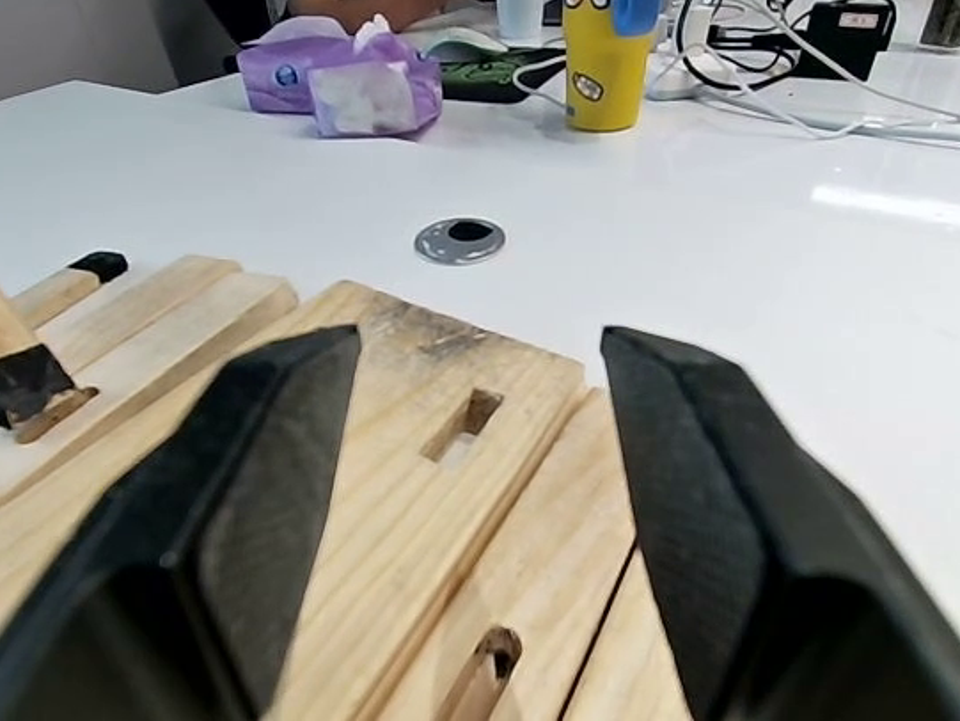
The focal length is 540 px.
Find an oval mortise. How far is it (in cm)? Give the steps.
Position in the image: (476, 693)
Edges: (461, 668), (503, 692)
Apparent size = √((503 − 461)² + (692 − 668)²) = 48 px
Real size ≈ 1.2 cm
Distance = focal length × real size ÷ apparent size = 540 × 1.2 ÷ 48 = 13.5 cm
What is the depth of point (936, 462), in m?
0.192
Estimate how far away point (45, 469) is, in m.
0.191
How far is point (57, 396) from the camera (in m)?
0.210
